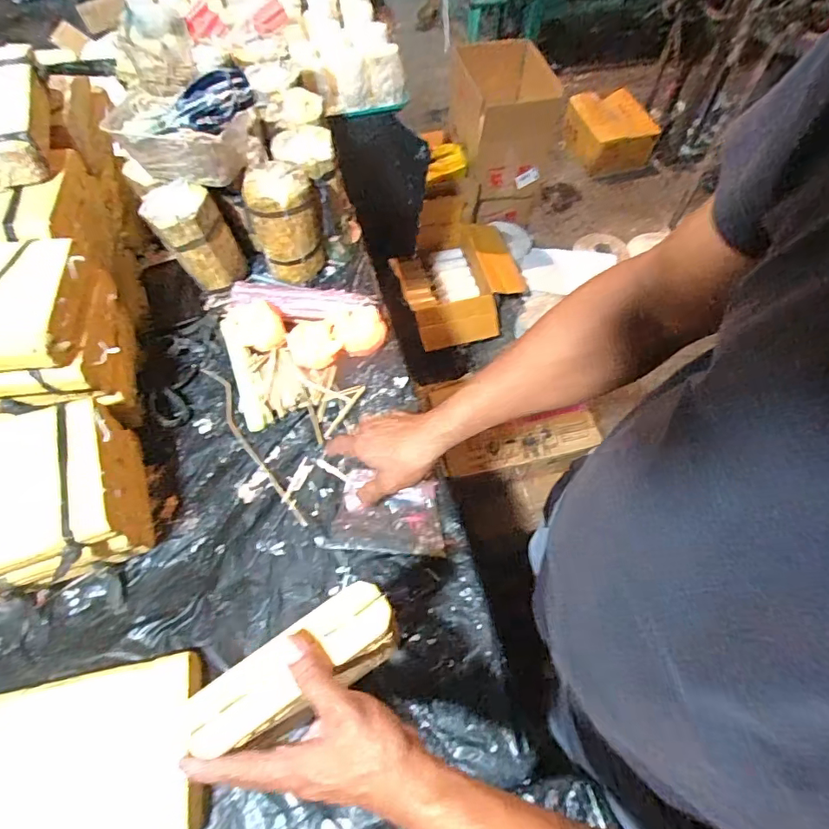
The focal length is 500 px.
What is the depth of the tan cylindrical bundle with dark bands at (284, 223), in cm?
75.8
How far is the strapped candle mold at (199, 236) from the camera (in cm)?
73.8
